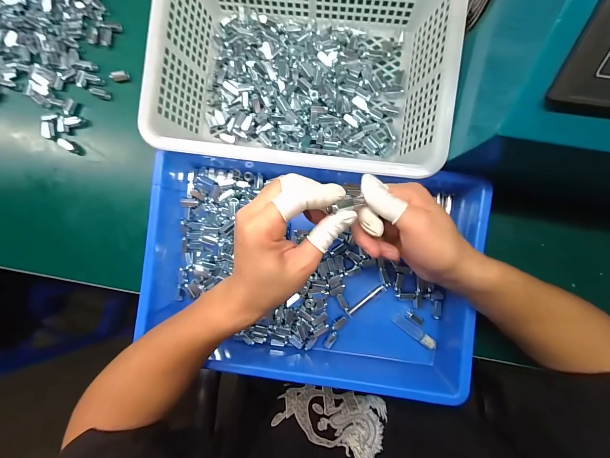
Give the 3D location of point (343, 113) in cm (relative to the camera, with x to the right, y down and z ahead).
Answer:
(4.9, -14.7, 35.5)

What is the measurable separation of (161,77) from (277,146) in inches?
5.69

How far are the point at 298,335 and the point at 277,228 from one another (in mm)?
207

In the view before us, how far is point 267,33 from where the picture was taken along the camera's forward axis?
0.35 m

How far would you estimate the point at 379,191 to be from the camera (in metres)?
0.23

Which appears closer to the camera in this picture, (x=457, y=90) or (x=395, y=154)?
(x=457, y=90)

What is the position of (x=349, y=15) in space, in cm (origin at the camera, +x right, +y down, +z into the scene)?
(5.5, -26.6, 34.9)

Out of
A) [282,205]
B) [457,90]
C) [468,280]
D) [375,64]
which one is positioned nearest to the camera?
[282,205]

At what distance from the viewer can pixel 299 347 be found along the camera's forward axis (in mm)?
354

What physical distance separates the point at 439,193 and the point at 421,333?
17.5 cm

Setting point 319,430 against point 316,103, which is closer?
point 319,430

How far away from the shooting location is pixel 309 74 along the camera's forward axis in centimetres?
34.5

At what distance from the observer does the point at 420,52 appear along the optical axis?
33.2 cm

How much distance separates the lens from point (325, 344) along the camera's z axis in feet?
1.17

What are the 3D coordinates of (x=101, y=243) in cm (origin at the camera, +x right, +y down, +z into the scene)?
(-36.1, 2.6, 49.7)

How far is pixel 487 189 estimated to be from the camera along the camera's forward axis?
29.4 cm

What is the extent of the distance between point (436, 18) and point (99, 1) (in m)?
0.43

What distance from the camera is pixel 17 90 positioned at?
0.38m

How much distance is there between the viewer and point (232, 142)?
0.37 m

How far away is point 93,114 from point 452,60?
45.3cm

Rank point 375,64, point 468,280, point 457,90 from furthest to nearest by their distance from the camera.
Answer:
point 375,64
point 457,90
point 468,280

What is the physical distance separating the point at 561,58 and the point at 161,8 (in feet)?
1.16

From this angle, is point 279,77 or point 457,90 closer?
point 457,90
